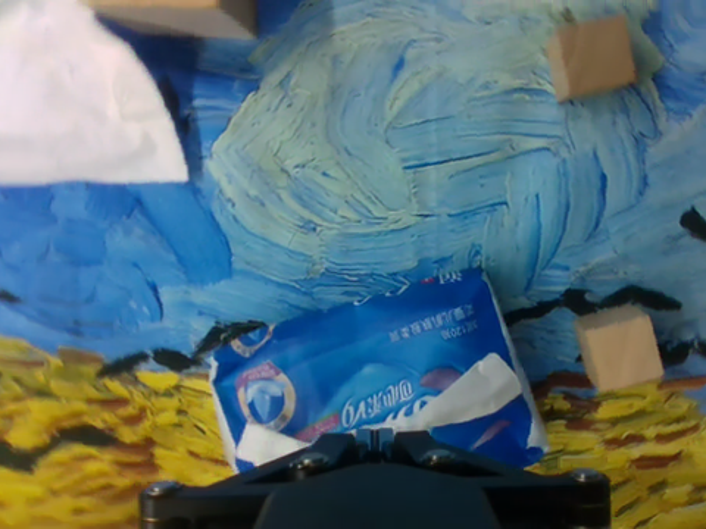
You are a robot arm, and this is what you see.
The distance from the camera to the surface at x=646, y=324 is 29.8 cm.
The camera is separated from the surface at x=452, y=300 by 29.3 cm.
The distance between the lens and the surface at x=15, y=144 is 34.6 cm.
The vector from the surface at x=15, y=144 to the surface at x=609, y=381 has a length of 31.3 cm.
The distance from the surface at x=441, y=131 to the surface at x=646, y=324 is 13.2 cm.
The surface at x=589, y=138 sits 31.9 cm from the camera.
